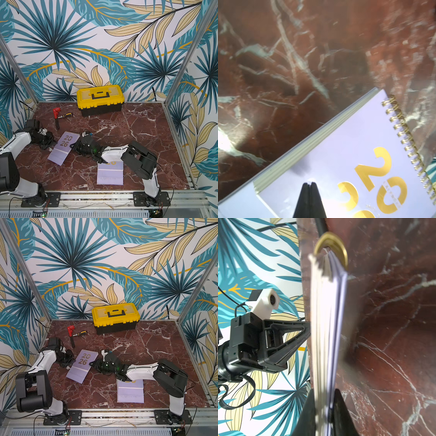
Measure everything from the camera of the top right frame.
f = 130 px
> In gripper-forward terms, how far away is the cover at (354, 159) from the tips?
1.8 centimetres
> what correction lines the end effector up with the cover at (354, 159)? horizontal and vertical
Right by 3.8 centimetres and up by 0.8 centimetres
